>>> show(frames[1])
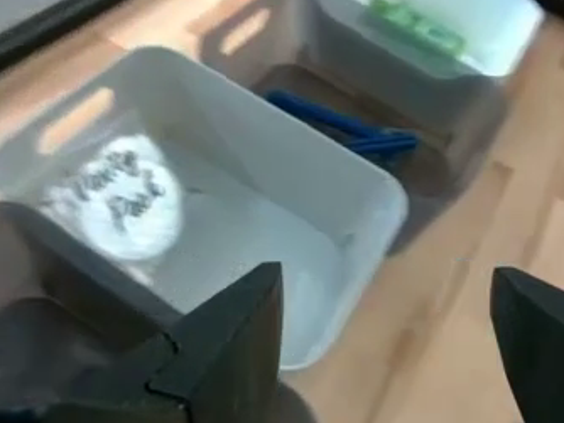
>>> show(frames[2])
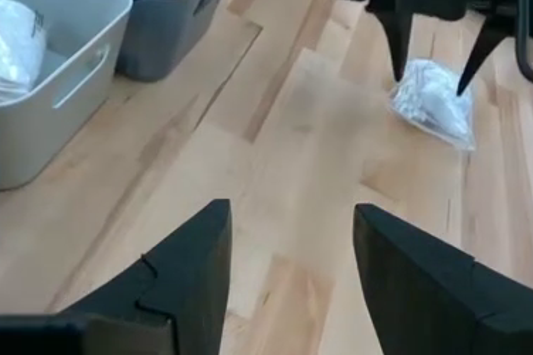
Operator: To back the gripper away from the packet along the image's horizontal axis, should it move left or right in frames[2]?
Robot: left
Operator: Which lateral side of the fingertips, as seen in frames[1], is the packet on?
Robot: left
